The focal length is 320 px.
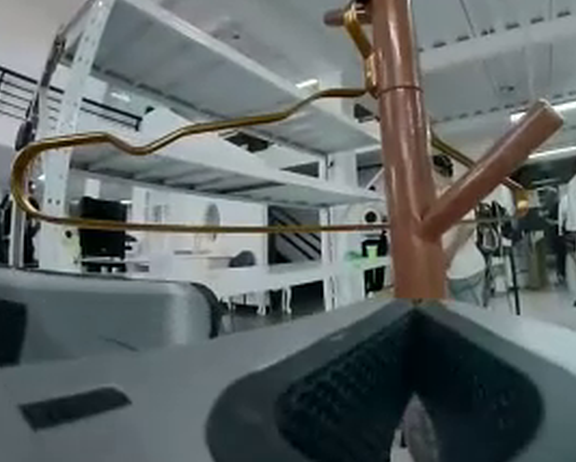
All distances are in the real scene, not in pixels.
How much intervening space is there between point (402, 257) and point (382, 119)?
0.290 ft

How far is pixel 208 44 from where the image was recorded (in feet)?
3.82

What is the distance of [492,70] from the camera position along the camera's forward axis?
275.4 centimetres

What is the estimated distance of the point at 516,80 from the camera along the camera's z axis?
2.91 meters

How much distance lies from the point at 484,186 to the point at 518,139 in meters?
0.03

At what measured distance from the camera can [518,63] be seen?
2.51 meters

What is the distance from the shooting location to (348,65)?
2884 mm

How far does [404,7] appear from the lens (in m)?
0.19

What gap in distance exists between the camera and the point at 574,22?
63.43 inches

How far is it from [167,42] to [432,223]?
130.8 centimetres

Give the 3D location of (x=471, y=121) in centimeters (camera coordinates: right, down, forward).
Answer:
(268.2, -157.8, 416.7)

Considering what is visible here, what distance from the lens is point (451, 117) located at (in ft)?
13.98

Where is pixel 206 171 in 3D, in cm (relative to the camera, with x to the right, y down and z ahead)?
(-31.9, -21.6, 132.1)

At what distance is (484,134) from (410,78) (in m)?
5.09

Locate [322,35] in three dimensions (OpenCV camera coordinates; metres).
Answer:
(0.201, -1.686, 2.578)

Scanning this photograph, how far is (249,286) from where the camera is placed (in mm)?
1268

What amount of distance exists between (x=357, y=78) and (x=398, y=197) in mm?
3327
